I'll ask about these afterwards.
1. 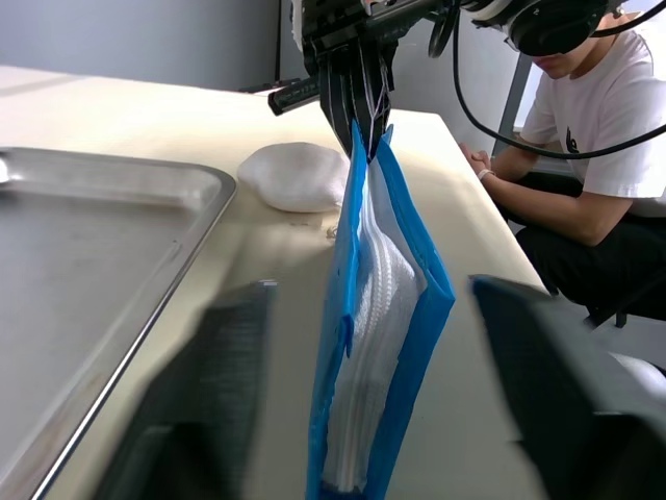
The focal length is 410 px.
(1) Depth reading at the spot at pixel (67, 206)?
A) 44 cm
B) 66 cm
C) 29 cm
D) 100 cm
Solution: C
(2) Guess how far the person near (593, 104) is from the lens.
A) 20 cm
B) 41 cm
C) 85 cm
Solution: C
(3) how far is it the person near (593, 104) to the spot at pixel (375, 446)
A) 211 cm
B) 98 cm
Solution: B
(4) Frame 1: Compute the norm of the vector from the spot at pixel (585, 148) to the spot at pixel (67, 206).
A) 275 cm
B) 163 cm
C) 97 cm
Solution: C
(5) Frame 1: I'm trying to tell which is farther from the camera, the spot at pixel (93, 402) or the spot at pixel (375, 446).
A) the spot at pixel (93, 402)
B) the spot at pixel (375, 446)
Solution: A
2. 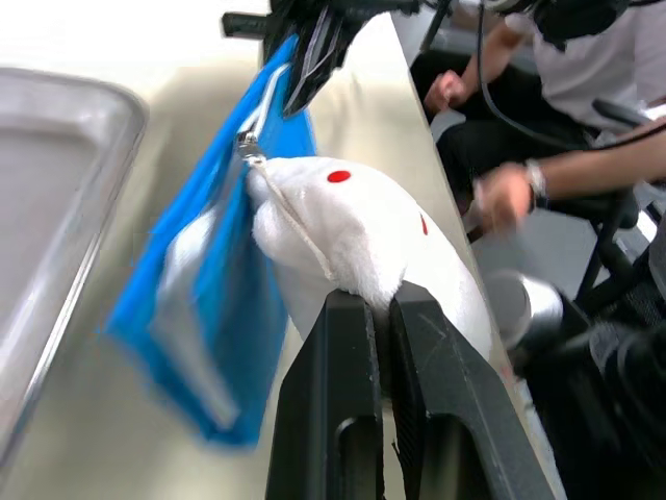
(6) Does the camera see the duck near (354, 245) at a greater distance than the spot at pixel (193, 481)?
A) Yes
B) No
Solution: B
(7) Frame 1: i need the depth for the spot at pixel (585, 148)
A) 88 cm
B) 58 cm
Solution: A
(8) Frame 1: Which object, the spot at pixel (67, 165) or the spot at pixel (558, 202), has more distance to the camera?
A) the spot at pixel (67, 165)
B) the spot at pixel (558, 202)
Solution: B
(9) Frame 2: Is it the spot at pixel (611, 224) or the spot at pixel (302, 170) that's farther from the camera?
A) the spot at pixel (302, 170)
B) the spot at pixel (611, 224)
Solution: B
